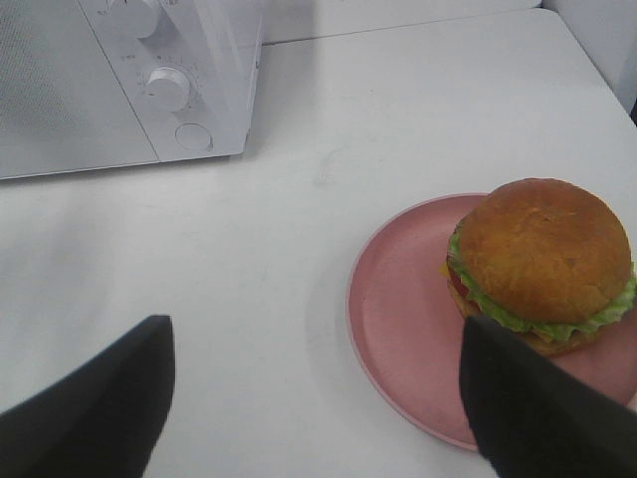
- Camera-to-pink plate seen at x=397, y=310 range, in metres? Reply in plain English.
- Around 0.393 m.
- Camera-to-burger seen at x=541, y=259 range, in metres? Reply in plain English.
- Around 0.302 m.
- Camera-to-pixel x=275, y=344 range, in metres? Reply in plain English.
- Around 0.394 m.
